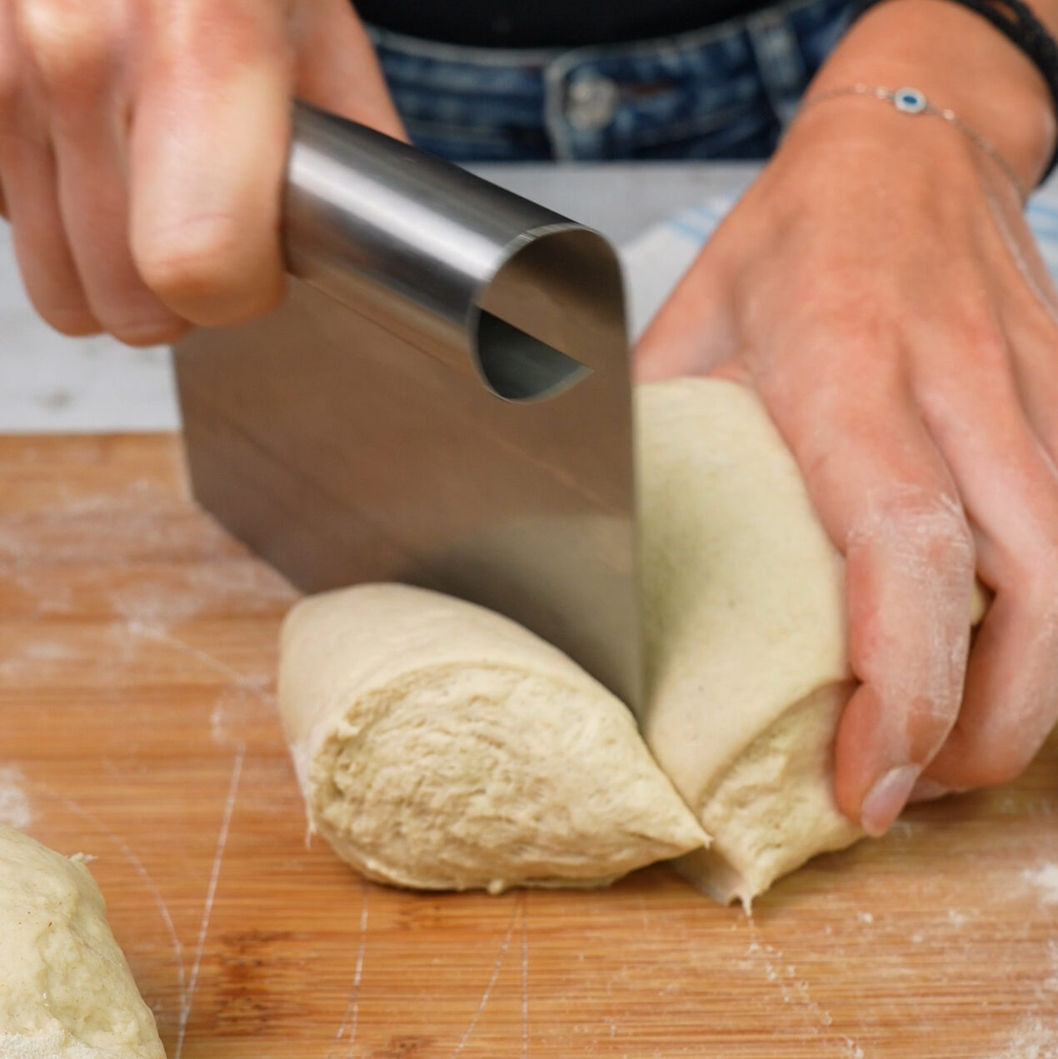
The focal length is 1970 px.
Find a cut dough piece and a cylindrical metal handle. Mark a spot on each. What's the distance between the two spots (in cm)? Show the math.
Cut dough piece: at (738, 633), depth ≈ 36.6 cm
Cylindrical metal handle: at (443, 257), depth ≈ 30.1 cm
Offset in the image plane ≈ 8.0 cm
Depth offset = 36.6 - 30.1 = 6.5 cm
Straight-line distance = √(offset in the image plane² + depth offset²) = √(8.0² + 6.5²) = 10.3 cm
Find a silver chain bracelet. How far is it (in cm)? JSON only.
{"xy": [921, 108], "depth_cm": 43.4}
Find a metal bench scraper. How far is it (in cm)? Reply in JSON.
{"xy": [429, 401], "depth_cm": 38.5}
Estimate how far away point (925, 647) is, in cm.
35.4
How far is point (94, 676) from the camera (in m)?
0.431
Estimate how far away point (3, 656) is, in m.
0.438
